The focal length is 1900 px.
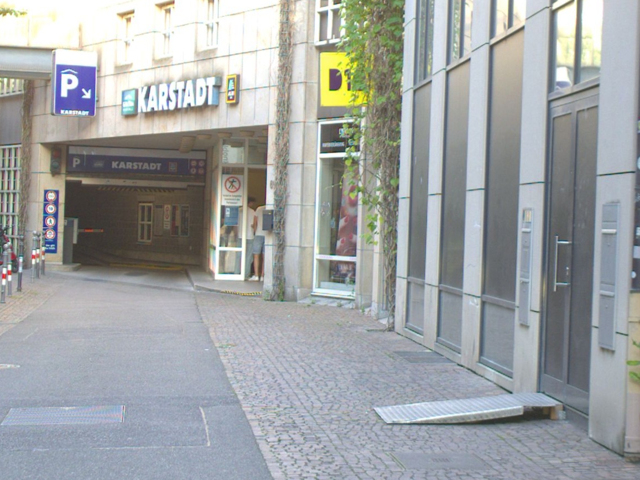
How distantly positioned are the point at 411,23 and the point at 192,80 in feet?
48.4

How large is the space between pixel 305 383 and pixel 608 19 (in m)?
5.12

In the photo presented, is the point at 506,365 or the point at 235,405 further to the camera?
the point at 506,365

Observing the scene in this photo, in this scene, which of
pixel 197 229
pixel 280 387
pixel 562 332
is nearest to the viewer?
pixel 562 332

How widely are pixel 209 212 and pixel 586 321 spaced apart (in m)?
38.4

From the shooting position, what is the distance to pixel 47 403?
50.5 feet

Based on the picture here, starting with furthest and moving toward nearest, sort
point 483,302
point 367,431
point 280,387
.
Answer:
point 483,302 > point 280,387 > point 367,431

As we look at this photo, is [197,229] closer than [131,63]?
No

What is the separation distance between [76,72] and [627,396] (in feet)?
107

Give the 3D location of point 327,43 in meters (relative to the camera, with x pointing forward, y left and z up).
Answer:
(34.20, -0.13, 3.53)

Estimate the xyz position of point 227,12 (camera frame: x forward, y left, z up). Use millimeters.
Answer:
(38861, 1901, 4643)

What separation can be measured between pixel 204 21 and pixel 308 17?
17.0 feet

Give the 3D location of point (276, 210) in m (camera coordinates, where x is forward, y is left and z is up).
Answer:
(41.24, 0.95, 0.63)

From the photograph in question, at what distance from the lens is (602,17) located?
1375 centimetres

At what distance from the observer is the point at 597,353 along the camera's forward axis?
42.6ft

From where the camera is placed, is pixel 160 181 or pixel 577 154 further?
pixel 160 181

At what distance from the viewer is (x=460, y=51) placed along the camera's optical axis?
20.9 m

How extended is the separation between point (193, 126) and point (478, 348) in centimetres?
2148

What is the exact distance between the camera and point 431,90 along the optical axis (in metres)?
23.8

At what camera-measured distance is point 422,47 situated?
2450cm

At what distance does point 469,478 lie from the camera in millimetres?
11178

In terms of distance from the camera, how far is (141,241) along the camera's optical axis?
56.7 meters

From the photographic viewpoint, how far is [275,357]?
2020cm
